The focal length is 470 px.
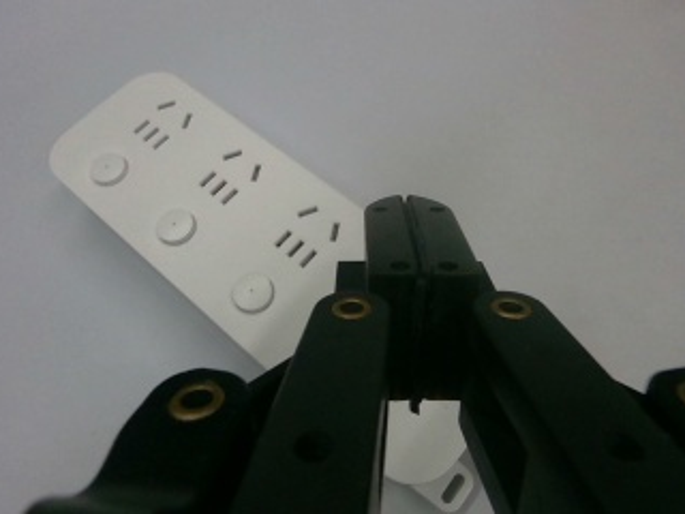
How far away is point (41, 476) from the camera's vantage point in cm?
18.0

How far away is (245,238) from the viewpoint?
17.8cm

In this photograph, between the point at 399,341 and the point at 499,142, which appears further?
the point at 499,142

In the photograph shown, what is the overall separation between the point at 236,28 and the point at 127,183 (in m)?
0.129

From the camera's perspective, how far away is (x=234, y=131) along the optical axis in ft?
0.653

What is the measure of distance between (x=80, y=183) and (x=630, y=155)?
24.6cm

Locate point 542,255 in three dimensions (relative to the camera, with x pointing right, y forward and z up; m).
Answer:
(0.088, 0.198, 0.000)

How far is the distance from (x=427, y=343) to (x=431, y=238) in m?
0.023

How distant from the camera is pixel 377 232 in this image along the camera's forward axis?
100 millimetres

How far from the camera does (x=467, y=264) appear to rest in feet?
0.280

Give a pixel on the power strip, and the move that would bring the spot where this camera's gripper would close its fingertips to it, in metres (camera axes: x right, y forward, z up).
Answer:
(206,208), offset (-0.064, 0.078, 0.014)

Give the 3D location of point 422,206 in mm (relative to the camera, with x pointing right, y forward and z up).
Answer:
(20, 114, 12)

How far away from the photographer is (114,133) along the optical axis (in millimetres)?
203

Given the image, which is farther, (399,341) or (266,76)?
(266,76)

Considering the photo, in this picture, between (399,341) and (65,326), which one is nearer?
(399,341)

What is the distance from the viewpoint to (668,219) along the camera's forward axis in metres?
0.199

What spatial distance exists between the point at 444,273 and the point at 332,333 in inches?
0.96

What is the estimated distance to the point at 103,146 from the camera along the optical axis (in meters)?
0.201
